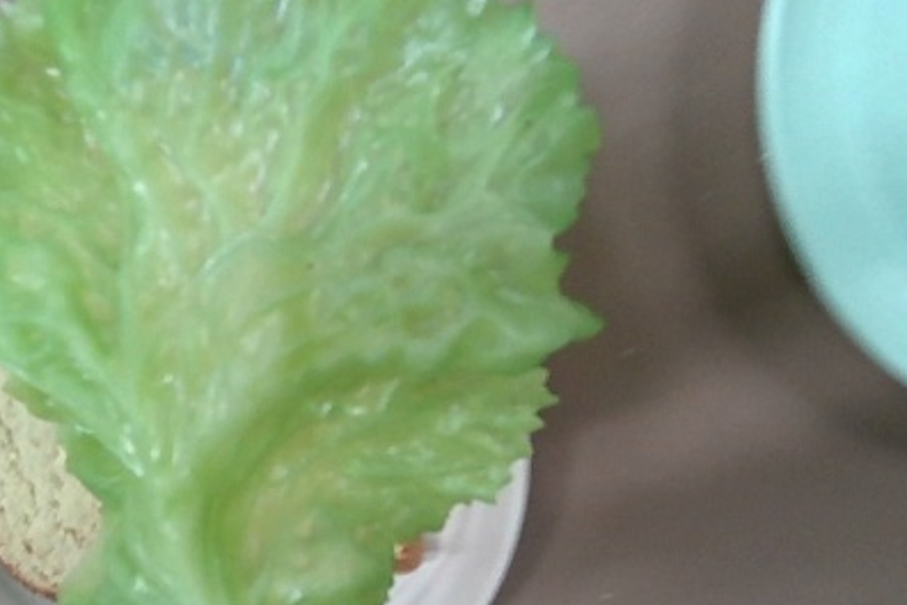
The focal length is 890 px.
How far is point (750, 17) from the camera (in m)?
0.23
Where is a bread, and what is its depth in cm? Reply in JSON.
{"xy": [17, 491], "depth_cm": 28.1}
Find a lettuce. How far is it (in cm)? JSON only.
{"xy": [241, 182], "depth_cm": 13.4}
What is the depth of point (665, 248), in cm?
25.0
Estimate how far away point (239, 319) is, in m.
0.14
